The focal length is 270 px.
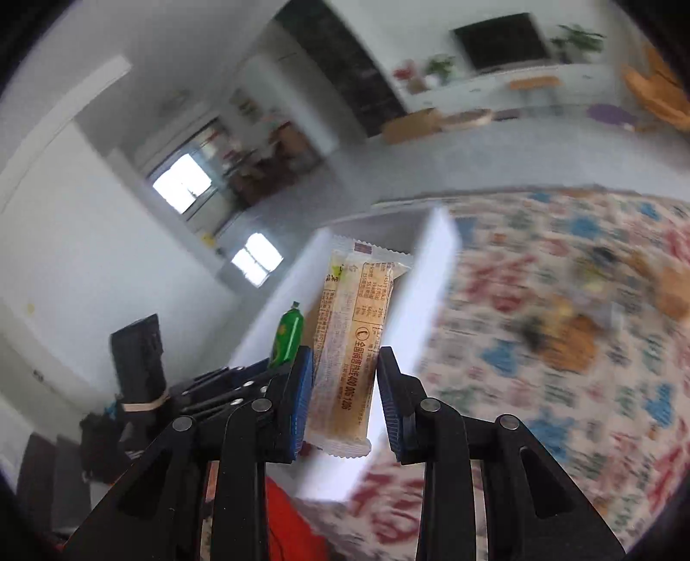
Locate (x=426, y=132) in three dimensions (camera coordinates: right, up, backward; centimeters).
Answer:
(89.1, 161.6, -235.6)

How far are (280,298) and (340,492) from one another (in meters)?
0.40

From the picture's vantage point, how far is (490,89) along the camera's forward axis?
172.6 cm

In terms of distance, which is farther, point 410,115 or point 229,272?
point 229,272

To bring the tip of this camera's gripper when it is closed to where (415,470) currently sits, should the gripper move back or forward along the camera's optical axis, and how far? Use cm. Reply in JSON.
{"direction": "forward", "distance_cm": 13.7}

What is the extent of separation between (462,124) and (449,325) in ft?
8.35

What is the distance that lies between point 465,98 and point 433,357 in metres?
2.82

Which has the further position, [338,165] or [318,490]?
[338,165]

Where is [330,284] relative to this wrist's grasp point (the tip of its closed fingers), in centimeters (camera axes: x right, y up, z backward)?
(-0.6, 3.8, -0.9)

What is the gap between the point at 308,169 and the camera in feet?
13.85

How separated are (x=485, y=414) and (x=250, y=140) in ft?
17.09

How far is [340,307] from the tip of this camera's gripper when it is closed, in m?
0.03

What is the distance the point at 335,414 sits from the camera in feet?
0.38

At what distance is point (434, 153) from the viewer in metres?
2.17

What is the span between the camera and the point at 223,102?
3.62 metres

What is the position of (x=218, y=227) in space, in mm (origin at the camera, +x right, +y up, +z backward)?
(-2137, 1048, -4253)

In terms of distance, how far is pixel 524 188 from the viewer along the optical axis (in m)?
0.46

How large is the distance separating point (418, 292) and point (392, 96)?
3122 millimetres

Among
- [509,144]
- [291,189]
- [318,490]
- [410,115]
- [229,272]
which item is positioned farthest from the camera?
[291,189]

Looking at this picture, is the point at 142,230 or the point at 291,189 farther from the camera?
the point at 291,189

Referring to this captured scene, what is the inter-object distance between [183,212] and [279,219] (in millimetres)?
1869

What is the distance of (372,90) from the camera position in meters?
2.56

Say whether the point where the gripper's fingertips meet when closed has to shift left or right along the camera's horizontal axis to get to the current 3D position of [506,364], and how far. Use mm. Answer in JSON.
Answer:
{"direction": "right", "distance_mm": 212}

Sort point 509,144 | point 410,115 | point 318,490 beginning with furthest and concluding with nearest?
point 410,115, point 509,144, point 318,490

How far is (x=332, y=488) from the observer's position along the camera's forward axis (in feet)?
0.88

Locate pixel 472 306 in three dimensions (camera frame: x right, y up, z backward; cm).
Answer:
(20.2, -3.0, -37.6)

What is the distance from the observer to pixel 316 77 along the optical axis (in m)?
2.75
